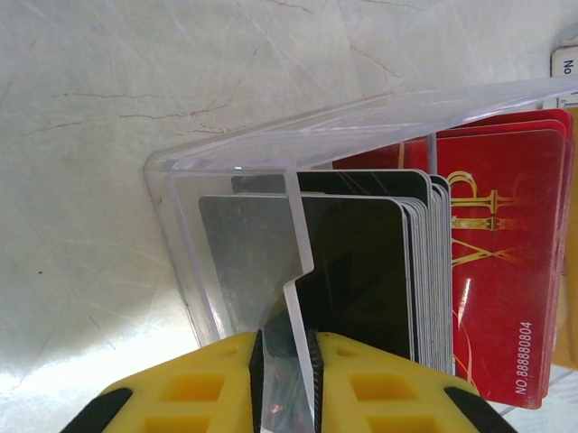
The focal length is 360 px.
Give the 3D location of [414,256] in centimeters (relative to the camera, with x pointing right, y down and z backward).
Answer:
(2.6, 0.8, -7.0)

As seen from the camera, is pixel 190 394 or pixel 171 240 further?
pixel 171 240

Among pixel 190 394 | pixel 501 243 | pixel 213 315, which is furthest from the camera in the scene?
pixel 213 315

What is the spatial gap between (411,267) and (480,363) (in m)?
0.06

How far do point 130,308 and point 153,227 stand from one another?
0.080 ft

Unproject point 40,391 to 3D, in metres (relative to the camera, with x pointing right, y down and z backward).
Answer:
(-0.064, 0.046, -0.093)

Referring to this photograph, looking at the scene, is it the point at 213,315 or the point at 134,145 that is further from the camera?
the point at 213,315

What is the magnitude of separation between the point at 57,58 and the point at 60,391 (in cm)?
8.6

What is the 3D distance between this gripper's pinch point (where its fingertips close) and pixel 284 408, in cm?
2.0

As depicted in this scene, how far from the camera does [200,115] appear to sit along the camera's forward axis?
0.327ft

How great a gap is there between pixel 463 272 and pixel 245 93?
81 mm

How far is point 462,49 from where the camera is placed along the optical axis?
15.3cm

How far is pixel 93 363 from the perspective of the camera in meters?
0.10

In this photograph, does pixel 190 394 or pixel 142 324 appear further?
pixel 142 324

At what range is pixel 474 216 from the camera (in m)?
0.09

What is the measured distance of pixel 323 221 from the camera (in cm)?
7.7

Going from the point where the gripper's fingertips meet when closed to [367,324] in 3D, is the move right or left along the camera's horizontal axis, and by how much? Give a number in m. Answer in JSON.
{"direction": "right", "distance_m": 0.018}

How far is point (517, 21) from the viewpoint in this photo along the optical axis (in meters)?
0.17

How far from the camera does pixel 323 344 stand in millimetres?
80

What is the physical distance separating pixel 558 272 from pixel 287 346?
0.07 m

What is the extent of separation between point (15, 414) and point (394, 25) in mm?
169

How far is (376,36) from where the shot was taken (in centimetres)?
12.7

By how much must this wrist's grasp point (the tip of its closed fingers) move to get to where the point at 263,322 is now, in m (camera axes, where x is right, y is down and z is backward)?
(-0.006, -0.007, -0.002)

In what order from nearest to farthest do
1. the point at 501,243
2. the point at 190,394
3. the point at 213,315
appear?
1. the point at 190,394
2. the point at 501,243
3. the point at 213,315

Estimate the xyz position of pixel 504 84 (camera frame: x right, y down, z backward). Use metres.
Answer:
(0.108, -0.065, -0.171)

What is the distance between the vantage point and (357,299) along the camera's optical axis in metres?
0.08

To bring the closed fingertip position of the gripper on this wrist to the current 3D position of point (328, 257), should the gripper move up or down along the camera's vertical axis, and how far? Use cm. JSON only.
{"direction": "up", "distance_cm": 2.6}
